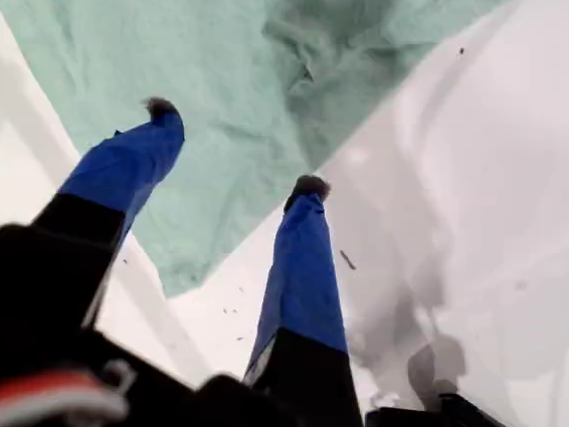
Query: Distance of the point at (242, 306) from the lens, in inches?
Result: 14.7 inches
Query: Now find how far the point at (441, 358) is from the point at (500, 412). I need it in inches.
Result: 2.1 inches
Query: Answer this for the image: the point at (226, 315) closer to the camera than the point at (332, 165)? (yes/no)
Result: No
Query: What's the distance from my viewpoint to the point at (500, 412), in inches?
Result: 13.0 inches
